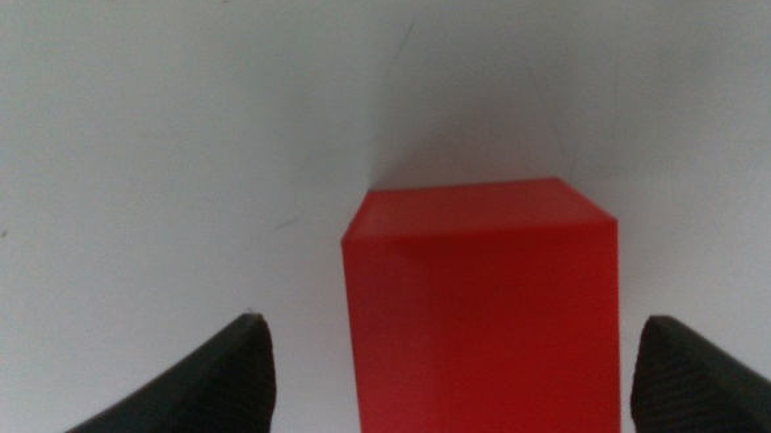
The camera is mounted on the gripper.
In your own frame, how far and which ways do you need to move to touch the red cube at 480,305? -> Right: 0.5 centimetres / up: 1.4 centimetres / back: 0.1 centimetres
